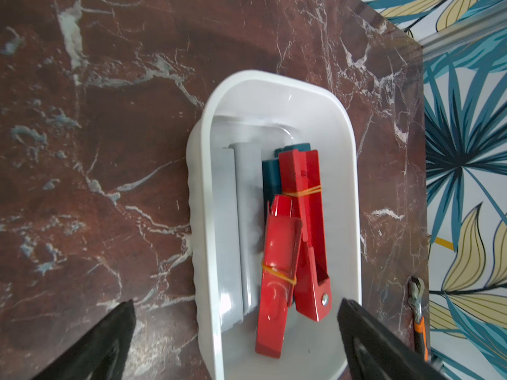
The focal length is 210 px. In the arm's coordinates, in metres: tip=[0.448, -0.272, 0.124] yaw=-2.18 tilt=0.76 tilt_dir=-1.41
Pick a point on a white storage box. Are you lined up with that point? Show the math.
White storage box: at (275, 81)
Going straight down, the gripper lands at: (167, 257)
Offset right in the image ≈ 0.057 m
Offset up in the image ≈ 0.126 m
Image right, in the arm's axes = (cos(yaw), sin(yaw)) = (cos(-2.18), sin(-2.18)) = (-0.572, -0.820)
Image up, in the arm's axes = (-sin(yaw), cos(yaw)) = (0.820, -0.572)
Move = offset right * image right + offset up * image up = 0.057 * (-0.572, -0.820) + 0.126 * (0.820, -0.572) = (0.071, -0.119) m
Goal = tip + move = (0.448, -0.272) + (0.071, -0.119) = (0.519, -0.391) m
Length of the move = sqrt(0.071^2 + (-0.119)^2) = 0.139 m
Lined up (within 0.02 m)? 0.139 >= 0.02, so no
